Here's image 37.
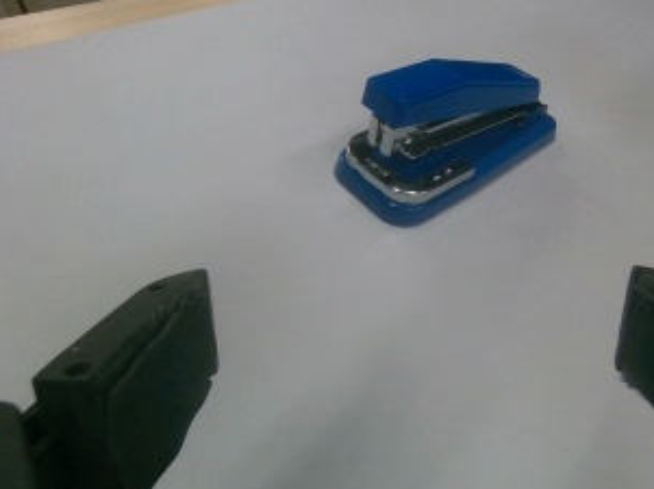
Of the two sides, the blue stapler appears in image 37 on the right.
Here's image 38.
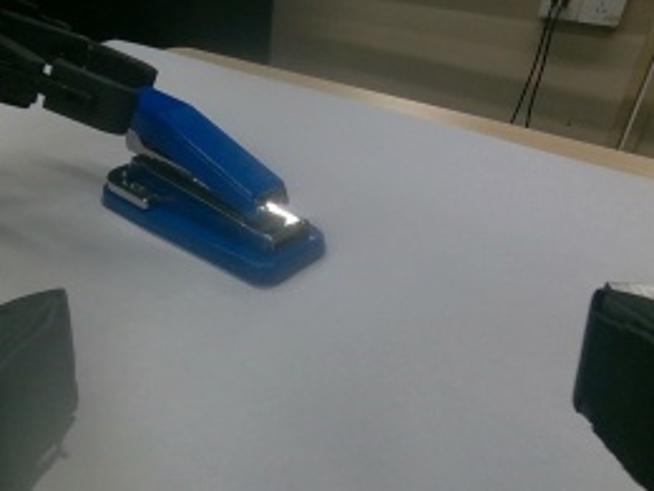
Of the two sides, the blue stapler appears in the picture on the left.
